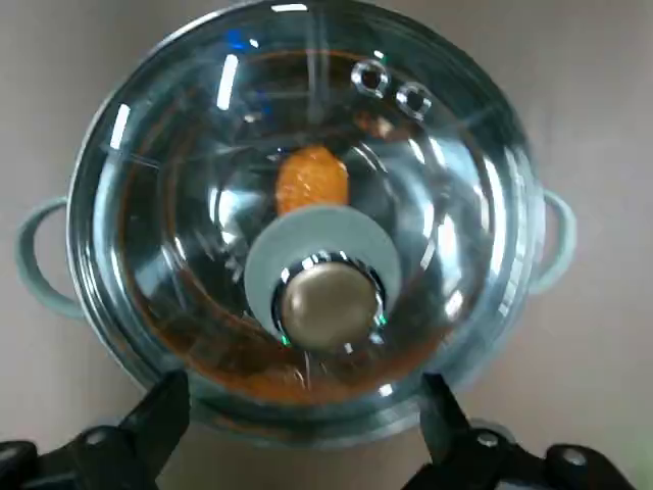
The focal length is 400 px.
What's the range from the camera to the lid seen at column 428, row 194 (centimeters)? Answer: 25.7
Is the distance from the camera to point column 419, row 430 greater than the distance to point column 350, row 329? Answer: Yes.
What is the depth value of point column 204, row 139 (centimeters)? Answer: 22.5
Which lies at a shorter distance from the camera: point column 372, row 136 or point column 610, row 303? Answer: point column 372, row 136
Pick the nearer of point column 149, row 251 and point column 123, row 45. Answer: point column 149, row 251
